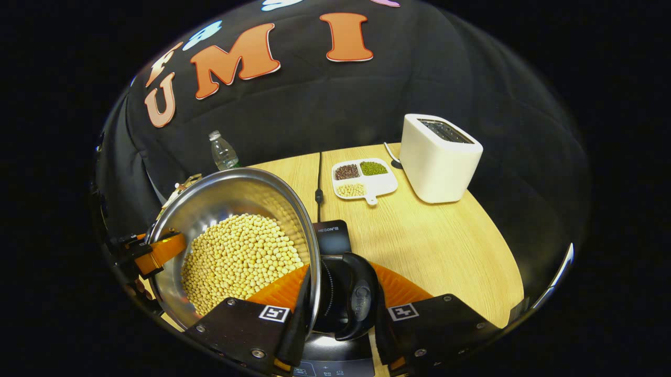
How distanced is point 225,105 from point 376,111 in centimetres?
56.9

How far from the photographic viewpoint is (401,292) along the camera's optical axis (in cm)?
8.1

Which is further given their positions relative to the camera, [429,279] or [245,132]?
[245,132]

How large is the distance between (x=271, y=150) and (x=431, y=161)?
57.2cm

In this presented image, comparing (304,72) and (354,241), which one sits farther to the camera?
(304,72)

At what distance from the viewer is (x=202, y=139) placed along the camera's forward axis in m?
0.497

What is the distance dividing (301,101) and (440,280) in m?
0.660

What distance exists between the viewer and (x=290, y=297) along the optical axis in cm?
8.0

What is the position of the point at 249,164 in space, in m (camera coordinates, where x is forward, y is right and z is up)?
(0.646, -0.374, 0.134)

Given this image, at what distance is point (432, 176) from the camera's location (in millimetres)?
270

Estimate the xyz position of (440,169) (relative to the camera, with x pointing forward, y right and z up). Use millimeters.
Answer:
(253, 183, 44)

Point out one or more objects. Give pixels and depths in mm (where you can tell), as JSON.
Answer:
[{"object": "black cable", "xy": [318, 180]}, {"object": "black handle", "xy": [359, 301]}, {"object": "white toaster", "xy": [437, 157], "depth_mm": 241}, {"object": "pot", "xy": [225, 199], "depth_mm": 206}, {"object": "black cooktop", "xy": [331, 238], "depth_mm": 235}]

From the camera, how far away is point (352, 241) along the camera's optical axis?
0.280 m

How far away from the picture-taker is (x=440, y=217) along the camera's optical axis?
285 millimetres

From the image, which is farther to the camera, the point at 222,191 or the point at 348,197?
the point at 348,197

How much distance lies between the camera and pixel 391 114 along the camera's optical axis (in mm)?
552

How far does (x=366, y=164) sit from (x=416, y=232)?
25.1 centimetres

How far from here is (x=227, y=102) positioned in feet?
1.395
